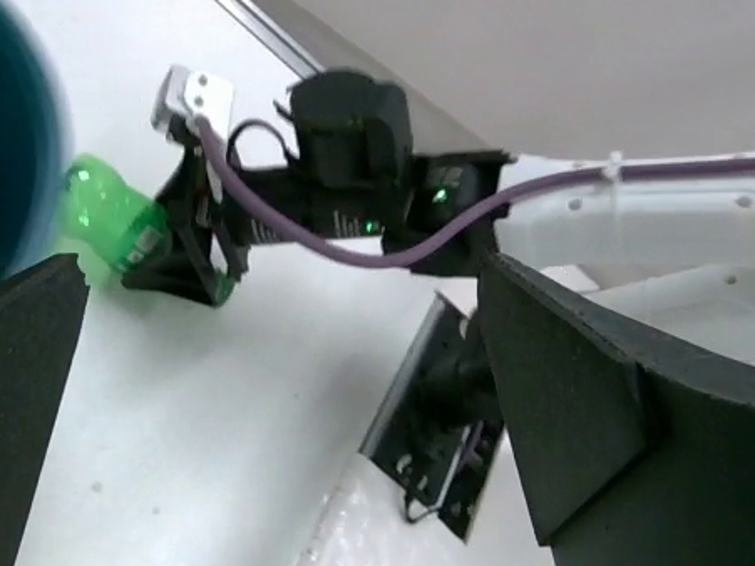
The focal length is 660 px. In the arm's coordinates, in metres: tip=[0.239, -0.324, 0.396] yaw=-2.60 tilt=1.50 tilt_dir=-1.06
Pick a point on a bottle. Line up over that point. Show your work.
Bottle: at (111, 223)
Spot straight below the gripper: (27, 514)
Error right in the image ≈ -0.001 m
Error up in the image ≈ 0.158 m
Image right, in the arm's axes = (cos(yaw), sin(yaw)) = (cos(-2.60), sin(-2.60)) = (-0.857, -0.516)
Image up, in the arm's axes = (-sin(yaw), cos(yaw)) = (0.516, -0.857)
Move = error right × image right + error up × image up = -0.001 × (-0.857, -0.516) + 0.158 × (0.516, -0.857) = (0.082, -0.135) m
New position = tip + move = (0.239, -0.324) + (0.082, -0.135) = (0.321, -0.459) m
Length of the move = √(0.082² + (-0.135)²) = 0.158 m
Already lined up (within 0.02 m)? 0.158 ≥ 0.02, so no
